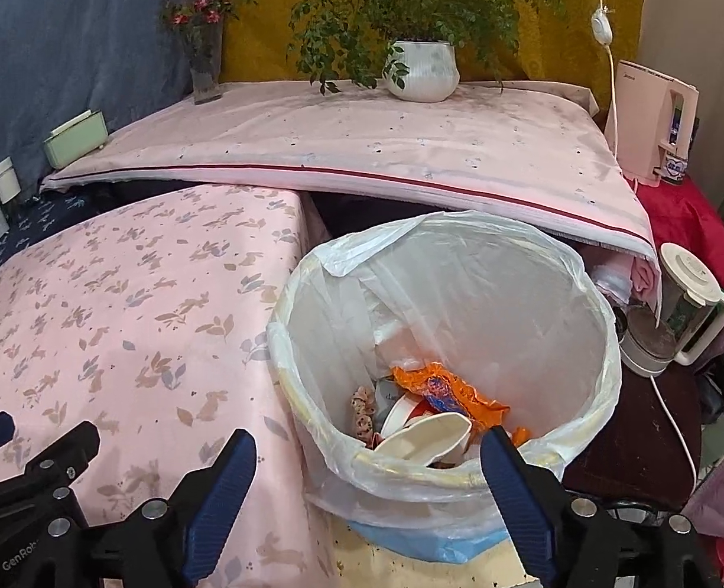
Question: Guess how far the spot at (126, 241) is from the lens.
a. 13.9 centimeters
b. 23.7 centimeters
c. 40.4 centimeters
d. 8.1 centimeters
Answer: c.

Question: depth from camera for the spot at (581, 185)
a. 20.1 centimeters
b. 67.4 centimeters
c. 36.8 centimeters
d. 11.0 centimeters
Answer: c.

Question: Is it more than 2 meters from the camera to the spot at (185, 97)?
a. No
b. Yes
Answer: a.

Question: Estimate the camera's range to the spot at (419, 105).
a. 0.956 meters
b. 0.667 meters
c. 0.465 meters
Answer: b.

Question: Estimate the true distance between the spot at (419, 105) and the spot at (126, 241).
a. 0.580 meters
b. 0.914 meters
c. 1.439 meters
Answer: a.

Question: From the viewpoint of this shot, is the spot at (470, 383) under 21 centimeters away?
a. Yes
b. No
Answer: b.

